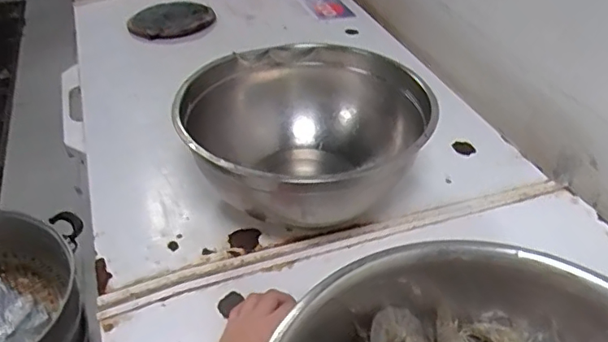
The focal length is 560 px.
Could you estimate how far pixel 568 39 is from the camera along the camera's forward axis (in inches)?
38.40

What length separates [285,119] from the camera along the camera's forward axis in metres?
0.86

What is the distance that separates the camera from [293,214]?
664 millimetres

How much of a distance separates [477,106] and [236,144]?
0.61m

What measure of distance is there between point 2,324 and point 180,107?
0.85 m

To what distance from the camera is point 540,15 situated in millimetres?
1029

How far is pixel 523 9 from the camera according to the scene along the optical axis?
41.77 inches

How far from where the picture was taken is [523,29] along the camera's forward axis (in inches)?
42.40

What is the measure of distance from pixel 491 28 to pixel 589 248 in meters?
0.61

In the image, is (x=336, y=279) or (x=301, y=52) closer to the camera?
(x=336, y=279)

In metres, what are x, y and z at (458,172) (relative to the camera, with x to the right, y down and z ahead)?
(0.241, 0.003, 0.867)

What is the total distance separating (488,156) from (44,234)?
1217 mm

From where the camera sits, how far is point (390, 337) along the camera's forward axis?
502mm

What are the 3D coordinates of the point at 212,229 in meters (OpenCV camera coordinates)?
(-0.127, 0.081, 0.777)

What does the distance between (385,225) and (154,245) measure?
30.9 cm

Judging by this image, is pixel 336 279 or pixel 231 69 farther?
pixel 231 69

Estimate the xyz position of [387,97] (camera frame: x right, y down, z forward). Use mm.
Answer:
(121, -108, 813)

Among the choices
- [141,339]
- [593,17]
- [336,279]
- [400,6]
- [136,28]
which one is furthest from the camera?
[400,6]

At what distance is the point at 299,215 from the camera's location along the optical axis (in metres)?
0.66

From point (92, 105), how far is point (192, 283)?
1.795 feet

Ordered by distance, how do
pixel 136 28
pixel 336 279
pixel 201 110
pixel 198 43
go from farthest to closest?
pixel 136 28
pixel 198 43
pixel 201 110
pixel 336 279

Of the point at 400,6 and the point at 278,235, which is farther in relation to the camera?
the point at 400,6

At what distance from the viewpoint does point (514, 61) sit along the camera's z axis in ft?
3.62
